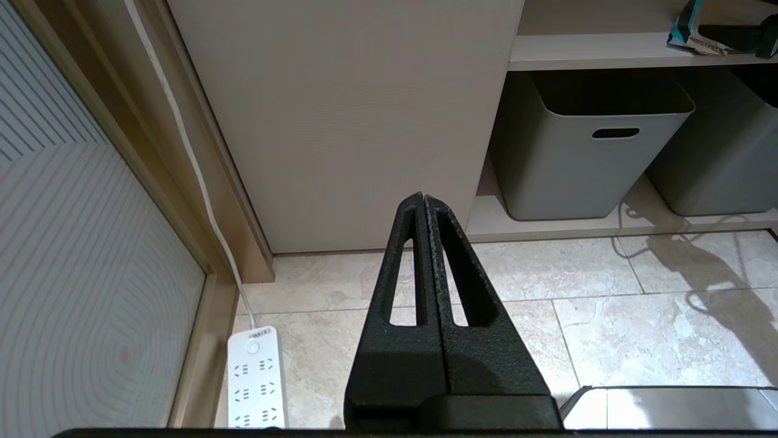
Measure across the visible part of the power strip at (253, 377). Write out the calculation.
Actual size ≈ 9.5 cm
Opposite edges: (228, 377), (283, 377)
Size in pixels = 283 − 228 = 55 px
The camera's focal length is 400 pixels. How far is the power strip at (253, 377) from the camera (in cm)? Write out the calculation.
Distance from the camera = focal length × actual size / size in pixels = 400 × 9.5 / 55 = 69.1 cm
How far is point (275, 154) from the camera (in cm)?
60.5
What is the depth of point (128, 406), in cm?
47.3
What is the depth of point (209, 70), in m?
0.48
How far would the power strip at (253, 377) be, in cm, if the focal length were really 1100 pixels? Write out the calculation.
Distance from the camera = focal length × actual size / size in pixels = 1100 × 9.5 / 55 = 190.0 cm
